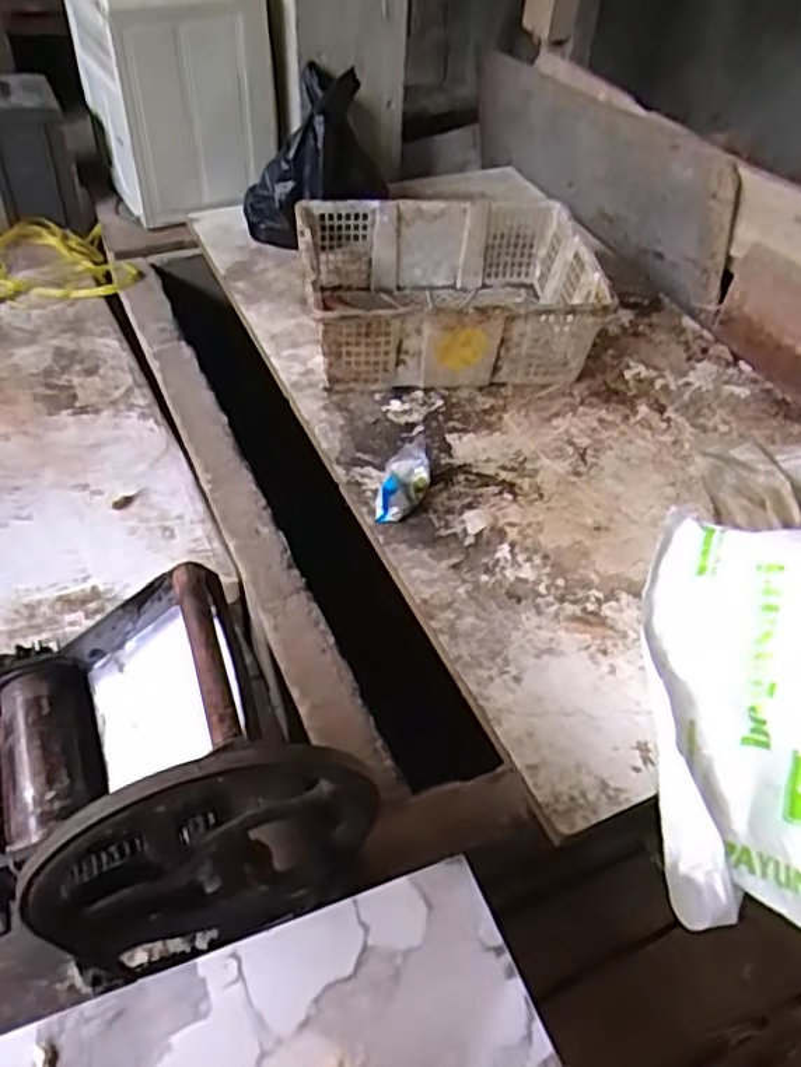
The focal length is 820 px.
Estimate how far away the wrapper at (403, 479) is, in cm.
115.0
